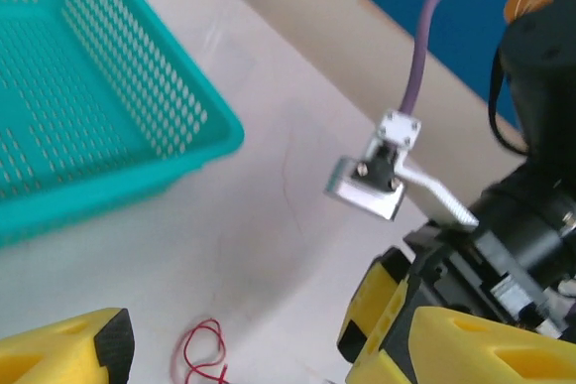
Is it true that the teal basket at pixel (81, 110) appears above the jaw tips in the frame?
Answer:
yes
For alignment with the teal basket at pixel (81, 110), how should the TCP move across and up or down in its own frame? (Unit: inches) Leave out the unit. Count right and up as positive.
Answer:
(-7.5, -1.4)
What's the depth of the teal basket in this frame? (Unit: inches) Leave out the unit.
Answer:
15.7
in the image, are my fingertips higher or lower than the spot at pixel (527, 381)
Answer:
higher
